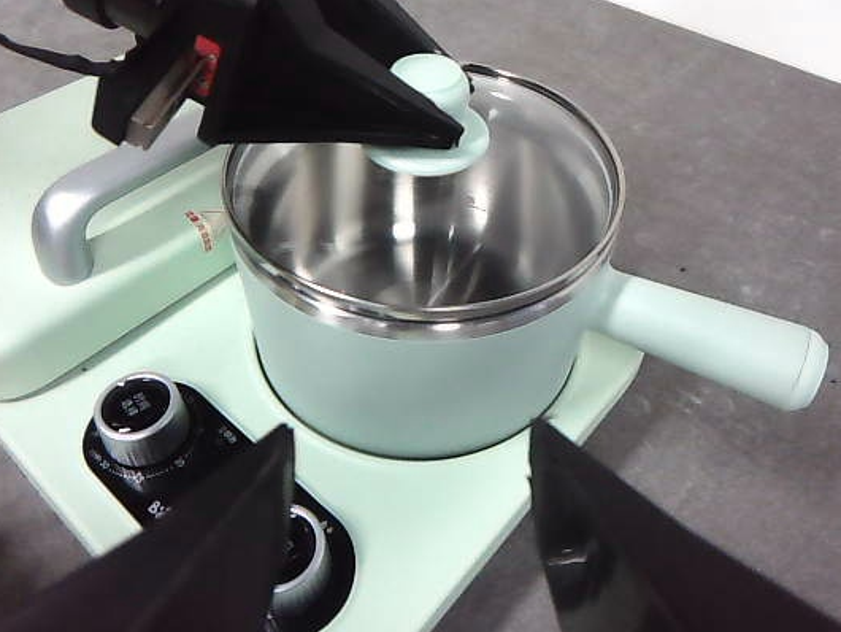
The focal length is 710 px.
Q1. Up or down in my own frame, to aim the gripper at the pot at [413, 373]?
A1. down

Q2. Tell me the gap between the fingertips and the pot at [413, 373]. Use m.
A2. 0.127 m

